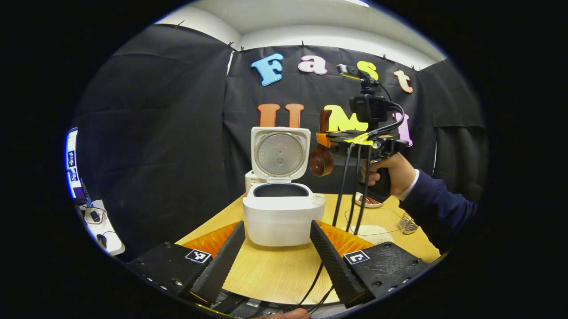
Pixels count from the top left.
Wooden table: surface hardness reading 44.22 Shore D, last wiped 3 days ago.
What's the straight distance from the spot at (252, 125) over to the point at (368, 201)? About 94.4 cm.
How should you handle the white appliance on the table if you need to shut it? Push the raised lid down gently from its top edge until it closes, without shoving the body.
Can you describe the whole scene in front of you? A white rice cooker with its lid up sits on a light wooden table between your two gripper fingers. On the right, a person in a dark sleeve is holding a black device with cables. Black fabric hangs behind the table, with large colourful letters on it.
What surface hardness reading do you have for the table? 44.22 Shore D
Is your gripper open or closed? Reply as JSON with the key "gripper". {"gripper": "open"}
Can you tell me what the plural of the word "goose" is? Geese
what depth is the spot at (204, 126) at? About 80.9 cm.
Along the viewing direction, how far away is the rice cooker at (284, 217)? About 31.5 cm.
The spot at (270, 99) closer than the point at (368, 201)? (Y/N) N.
